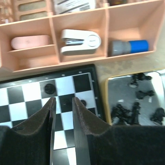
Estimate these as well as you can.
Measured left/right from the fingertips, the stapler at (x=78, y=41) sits 0.023 m to the right.
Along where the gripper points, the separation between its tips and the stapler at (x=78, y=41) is 0.127 m.
